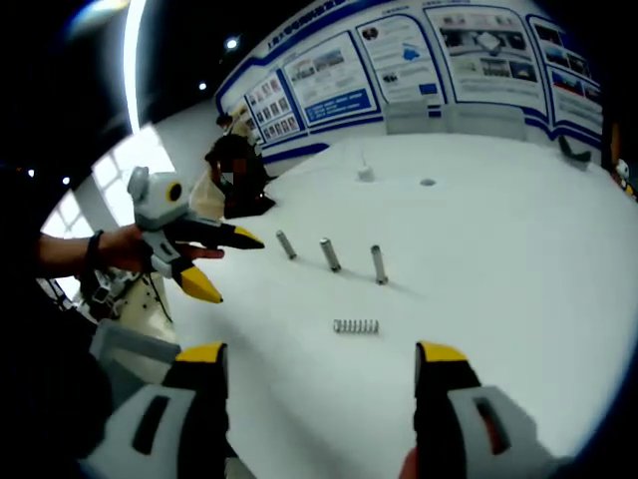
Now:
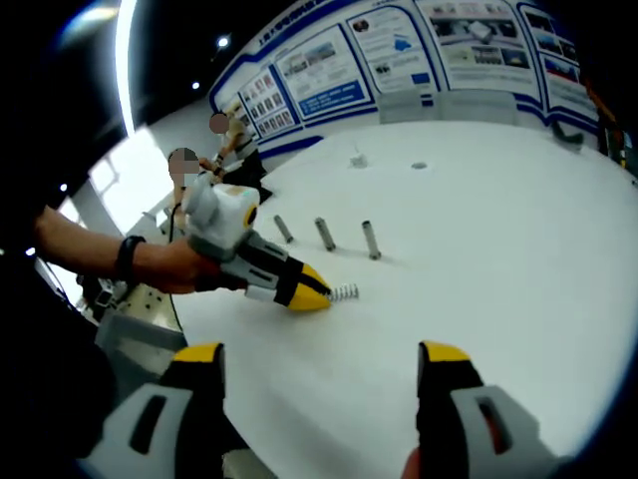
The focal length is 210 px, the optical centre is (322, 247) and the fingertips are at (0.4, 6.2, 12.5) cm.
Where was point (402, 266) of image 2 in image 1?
[408, 292]
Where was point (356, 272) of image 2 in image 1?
[361, 297]
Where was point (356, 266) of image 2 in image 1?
[361, 291]
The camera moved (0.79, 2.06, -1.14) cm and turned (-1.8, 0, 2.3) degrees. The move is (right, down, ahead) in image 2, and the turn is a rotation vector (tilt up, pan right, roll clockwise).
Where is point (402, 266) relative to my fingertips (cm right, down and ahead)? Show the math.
Match in image 1: (408, 292)
Lens distortion: too large to triangulate
Depth by eye ≈ 25.2 cm
Right of the camera ≈ 10.1 cm
Down from the camera ≈ 2.5 cm
Offset = (right, down, depth) - fingertips = (10.1, 2.5, 25.2) - (0.4, 6.2, 12.5) = (9.7, -3.7, 12.7) cm
Between the fingers? no
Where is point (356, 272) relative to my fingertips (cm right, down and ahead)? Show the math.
Match in image 1: (361, 297)
Lens distortion: too large to triangulate
Depth by eye ≈ 27.5 cm
Right of the camera = (x - centre x) × depth / focal length = (356 - 322) × 27.5 / 210 = 4.5 cm
Down from the camera = (y - centre y) × depth / focal length = (272 - 247) × 27.5 / 210 = 3.3 cm
Offset = (right, down, depth) - fingertips = (4.5, 3.3, 27.5) - (0.4, 6.2, 12.5) = (4.1, -2.9, 15.0) cm
Between the fingers? no
